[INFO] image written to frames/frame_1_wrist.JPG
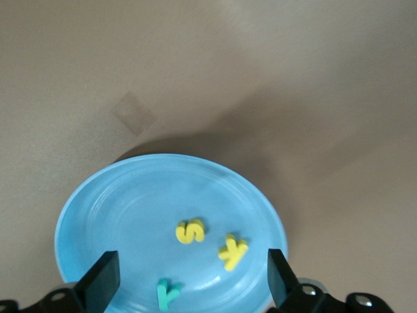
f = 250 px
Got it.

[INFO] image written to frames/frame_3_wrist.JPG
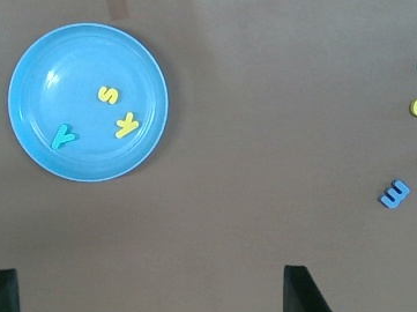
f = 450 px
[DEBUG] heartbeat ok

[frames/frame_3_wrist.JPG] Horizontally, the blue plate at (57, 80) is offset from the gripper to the left.
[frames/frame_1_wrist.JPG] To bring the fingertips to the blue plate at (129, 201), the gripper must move six centimetres to the left, two centimetres up and five centimetres forward.
